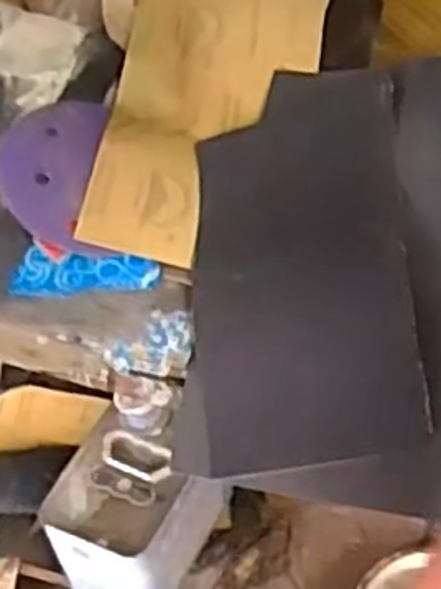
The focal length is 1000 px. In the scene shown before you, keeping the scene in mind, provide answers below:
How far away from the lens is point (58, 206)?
2.115ft

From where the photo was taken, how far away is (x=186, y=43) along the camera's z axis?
70.2 centimetres

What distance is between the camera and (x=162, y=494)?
3.026 ft

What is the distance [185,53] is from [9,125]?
130mm

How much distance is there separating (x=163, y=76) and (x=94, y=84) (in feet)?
0.165

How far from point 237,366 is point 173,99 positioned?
7.77 inches

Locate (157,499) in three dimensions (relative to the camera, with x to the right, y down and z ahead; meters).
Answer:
(-0.058, 0.189, 0.919)

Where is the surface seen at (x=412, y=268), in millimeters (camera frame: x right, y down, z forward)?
(109, -15, 562)

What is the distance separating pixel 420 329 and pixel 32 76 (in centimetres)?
31.7

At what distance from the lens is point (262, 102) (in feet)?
2.216

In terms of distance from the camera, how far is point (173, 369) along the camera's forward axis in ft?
2.015

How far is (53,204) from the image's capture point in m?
0.644

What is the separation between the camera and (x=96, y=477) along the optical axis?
937mm

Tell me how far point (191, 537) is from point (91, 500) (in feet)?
0.430

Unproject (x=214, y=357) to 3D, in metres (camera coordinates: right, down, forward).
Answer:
(-0.003, 0.039, 0.612)

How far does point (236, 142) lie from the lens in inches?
26.35

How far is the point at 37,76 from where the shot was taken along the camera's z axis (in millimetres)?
685

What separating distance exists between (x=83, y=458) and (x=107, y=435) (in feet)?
0.108
